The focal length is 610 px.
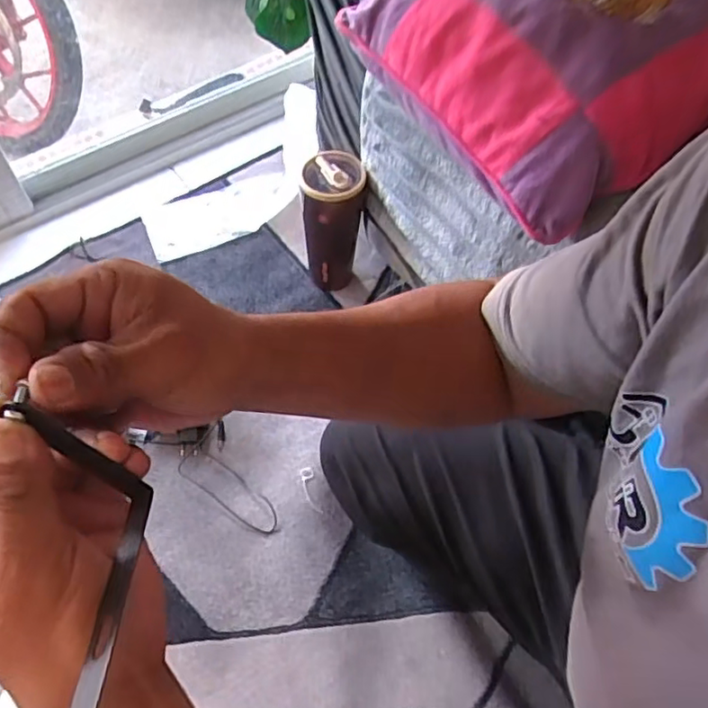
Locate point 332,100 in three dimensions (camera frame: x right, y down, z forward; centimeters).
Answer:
(-3.1, -33.2, 80.1)

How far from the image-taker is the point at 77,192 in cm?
104.6

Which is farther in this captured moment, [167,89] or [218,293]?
[167,89]

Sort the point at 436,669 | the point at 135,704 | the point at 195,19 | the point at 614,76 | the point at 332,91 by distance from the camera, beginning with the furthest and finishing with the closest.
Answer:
the point at 195,19 > the point at 332,91 > the point at 436,669 > the point at 614,76 > the point at 135,704

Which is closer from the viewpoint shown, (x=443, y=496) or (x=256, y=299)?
(x=443, y=496)

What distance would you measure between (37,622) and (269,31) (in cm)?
79.2

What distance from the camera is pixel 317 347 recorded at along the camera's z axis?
0.350m

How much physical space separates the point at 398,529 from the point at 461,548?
0.071 metres

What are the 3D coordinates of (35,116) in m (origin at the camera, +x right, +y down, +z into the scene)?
(-0.825, -0.615, 1.504)

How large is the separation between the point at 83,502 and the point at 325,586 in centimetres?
52.4

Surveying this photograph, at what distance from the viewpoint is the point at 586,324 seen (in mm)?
346

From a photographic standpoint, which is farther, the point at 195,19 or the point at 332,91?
the point at 195,19

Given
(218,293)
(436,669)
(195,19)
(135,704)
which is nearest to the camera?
(135,704)

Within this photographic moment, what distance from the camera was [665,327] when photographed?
0.285 meters

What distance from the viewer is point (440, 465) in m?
0.615

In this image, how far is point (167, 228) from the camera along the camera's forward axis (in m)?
1.006

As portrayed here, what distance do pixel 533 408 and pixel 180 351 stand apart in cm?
26.6

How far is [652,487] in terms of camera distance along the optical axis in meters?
0.296

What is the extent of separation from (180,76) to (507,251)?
57.79 inches

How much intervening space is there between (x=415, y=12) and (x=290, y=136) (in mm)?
608

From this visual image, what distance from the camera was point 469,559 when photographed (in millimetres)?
630

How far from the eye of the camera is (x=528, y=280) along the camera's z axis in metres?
0.399

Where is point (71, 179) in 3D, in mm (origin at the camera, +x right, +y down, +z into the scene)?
(-499, -308, 1033)
